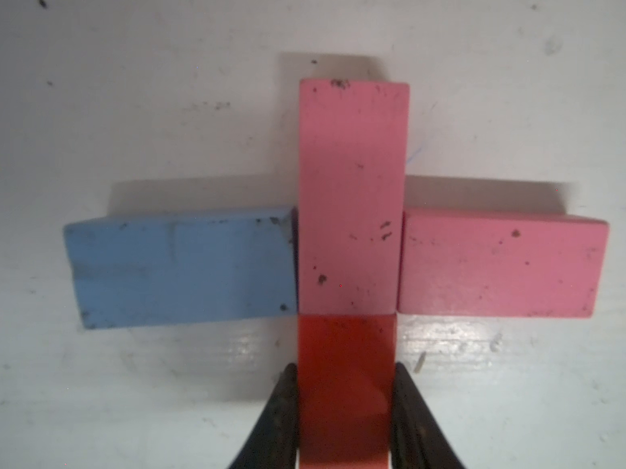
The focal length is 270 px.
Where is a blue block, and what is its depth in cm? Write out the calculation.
Position in the image: (180, 270)
Edges: (72, 274), (295, 259)
Size in pixels = √((295 − 72)² + (274 − 259)²) = 224 px
Physical size ≈ 5.9 cm
Depth = focal length × physical size / size in pixels = 270 × 5.9 / 224 = 7.1 cm
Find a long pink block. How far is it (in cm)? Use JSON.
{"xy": [352, 186], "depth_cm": 7.0}
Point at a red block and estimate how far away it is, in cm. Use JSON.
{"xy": [345, 388], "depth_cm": 7.7}
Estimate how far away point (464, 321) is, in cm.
9.6
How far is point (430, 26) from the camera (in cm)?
7.7
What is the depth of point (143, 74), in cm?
7.6
